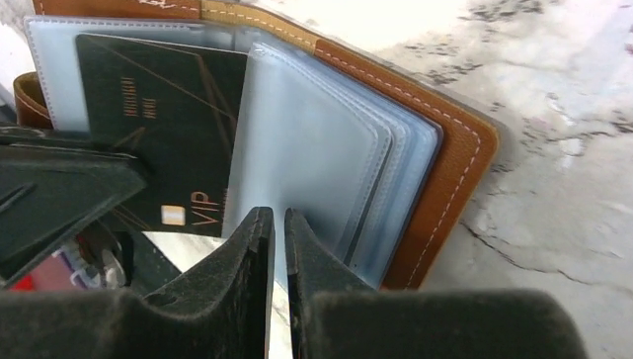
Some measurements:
[request] What's the distance from my viewpoint to point (321,90)? Use mm.
[reply] ~123 mm.
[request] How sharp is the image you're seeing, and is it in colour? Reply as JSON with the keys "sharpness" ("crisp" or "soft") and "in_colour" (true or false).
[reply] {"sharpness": "soft", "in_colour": true}
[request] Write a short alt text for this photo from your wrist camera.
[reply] Dark gripper fingers beside an open brown card holder with clear sleeves and a black VIP card, on a marbled surface.
[request] For this image, determine the depth of point (92,260). Use mm.
[reply] ~338 mm.
[request] between point (619,108) and the holder sleeve at (309,141) which is further from camera
[reply] The holder sleeve at (309,141).
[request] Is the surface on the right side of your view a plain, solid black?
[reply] No, it is a pale surface with darker, marble-like veins and speckles.
